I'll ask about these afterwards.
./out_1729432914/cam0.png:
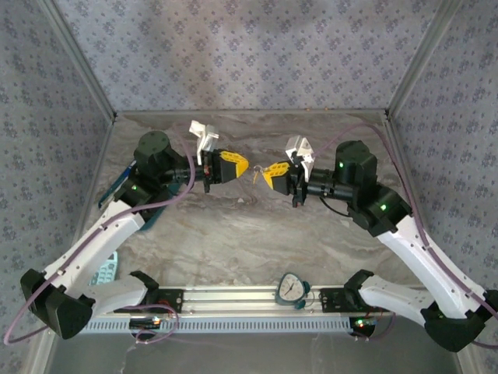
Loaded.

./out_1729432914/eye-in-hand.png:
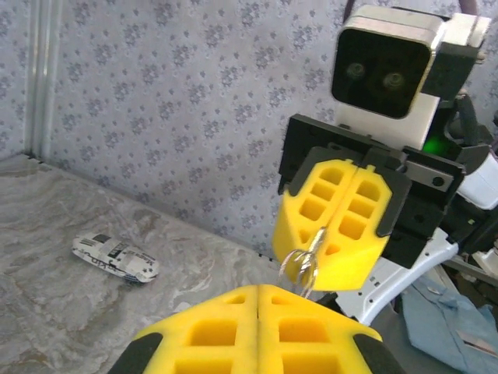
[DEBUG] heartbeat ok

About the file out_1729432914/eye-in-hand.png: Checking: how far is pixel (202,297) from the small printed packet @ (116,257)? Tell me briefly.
Approximately 0.176 m.
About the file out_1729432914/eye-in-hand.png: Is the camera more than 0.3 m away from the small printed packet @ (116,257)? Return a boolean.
True
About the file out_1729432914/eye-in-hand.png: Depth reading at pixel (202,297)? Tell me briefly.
Close to 0.585 m.
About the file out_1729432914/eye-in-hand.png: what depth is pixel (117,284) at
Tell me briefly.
Close to 0.539 m.
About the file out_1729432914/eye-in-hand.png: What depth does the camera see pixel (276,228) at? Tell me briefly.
It's about 0.150 m away.
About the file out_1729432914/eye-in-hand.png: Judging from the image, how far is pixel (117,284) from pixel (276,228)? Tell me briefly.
Looks like 0.487 m.
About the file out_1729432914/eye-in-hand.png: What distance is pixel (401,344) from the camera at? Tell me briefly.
That's 0.682 m.
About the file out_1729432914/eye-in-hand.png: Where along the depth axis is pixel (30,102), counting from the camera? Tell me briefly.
It's roughly 0.731 m from the lens.
